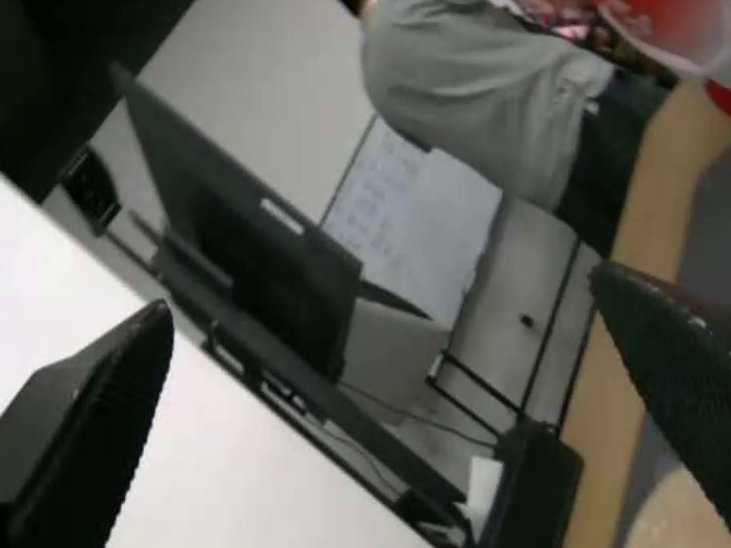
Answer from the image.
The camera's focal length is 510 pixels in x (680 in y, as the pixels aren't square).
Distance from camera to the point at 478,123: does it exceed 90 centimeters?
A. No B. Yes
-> B
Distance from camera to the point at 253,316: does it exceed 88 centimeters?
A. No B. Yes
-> B
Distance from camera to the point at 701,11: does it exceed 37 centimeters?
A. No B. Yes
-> B
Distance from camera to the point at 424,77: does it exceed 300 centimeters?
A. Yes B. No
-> B
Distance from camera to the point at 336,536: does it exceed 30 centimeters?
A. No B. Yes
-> B
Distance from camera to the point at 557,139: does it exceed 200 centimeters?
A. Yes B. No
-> B
